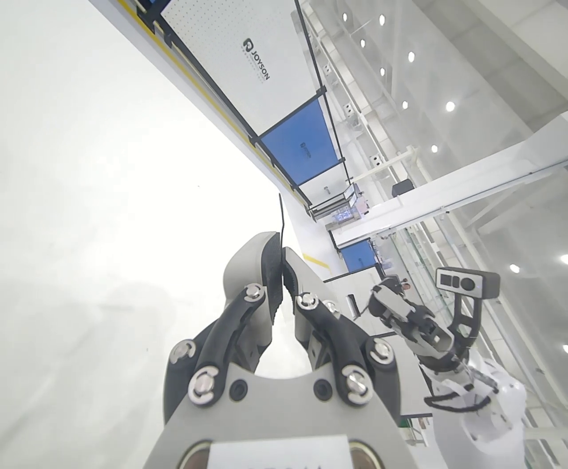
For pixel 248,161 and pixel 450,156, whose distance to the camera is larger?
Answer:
pixel 450,156
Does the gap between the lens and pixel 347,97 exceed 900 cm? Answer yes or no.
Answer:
no
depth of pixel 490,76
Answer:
304 cm
